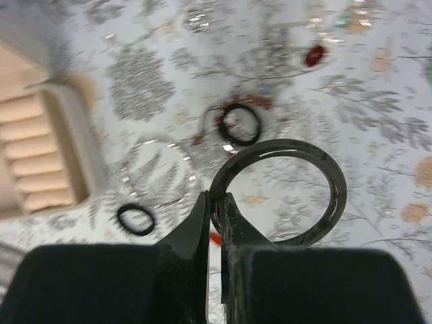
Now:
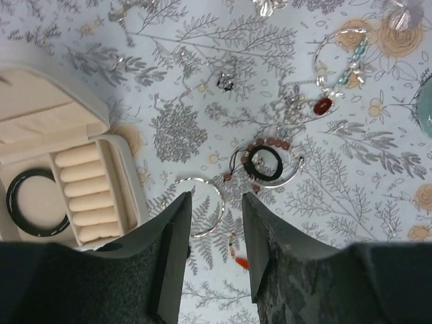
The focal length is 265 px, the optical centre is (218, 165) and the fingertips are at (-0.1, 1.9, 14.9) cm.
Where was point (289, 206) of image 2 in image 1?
[268, 177]
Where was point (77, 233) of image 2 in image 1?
[24, 201]
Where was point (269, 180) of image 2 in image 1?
[247, 145]
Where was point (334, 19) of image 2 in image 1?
out of view
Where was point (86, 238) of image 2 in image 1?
[33, 207]
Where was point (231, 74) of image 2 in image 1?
[204, 11]
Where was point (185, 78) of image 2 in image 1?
[145, 15]
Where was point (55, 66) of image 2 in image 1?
out of view
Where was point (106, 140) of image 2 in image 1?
[51, 91]
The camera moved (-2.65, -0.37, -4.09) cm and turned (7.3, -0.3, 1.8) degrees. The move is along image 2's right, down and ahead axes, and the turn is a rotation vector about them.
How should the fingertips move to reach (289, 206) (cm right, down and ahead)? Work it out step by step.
In image 1: (268, 177)
Lens distortion: small
Corrected for the turn = (268, 177) rotated by (-7.3, 0.3, -1.8) degrees = (271, 210)
Disparity in x = 271 - 289 = -18 px
Pixels from centre = 271 - 218 = 53 px
Depth = (focal length × move right - pixels from centre × move ahead) / disparity = (265 × (-2.65) - 53 × (-4.09)) / (-18) = (-702.25 - (-216.77)) / (-18) = -485.48 / (-18) = 27.0 cm
Right of the camera = (x - centre x) × depth / focal length = (289 - 218) × 27.0 / 265 = 7.2 cm
Down from the camera = (y - centre y) × depth / focal length = (206 - 165) × 27.0 / 265 = 4.2 cm
Offset = (right, down, depth) - fingertips = (7.2, 4.2, 27.0) - (-0.1, 1.9, 14.9) = (7.3, 2.3, 12.1) cm
Is that point where the fingertips would close? no
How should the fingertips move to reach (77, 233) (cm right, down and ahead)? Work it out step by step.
In image 1: (24, 201)
Lens distortion: small
Corrected for the turn = (24, 201) rotated by (-7.3, 0.3, -1.8) degrees = (23, 242)
Disparity in x = 23 - 77 = -54 px
Pixels from centre = 23 - 218 = -195 px
Depth = (focal length × move right - pixels from centre × move ahead) / disparity = (265 × (-2.65) - (-195) × (-4.09)) / (-54) = (-702.25 - 797.55) / (-54) = -1499.8 / (-54) = 27.8 cm
Right of the camera ≈ -14.9 cm
Down from the camera ≈ 7.3 cm
Offset = (right, down, depth) - fingertips = (-14.9, 7.3, 27.8) - (-0.1, 1.9, 14.9) = (-14.8, 5.4, 12.9) cm
Is that point where the fingertips would close? no
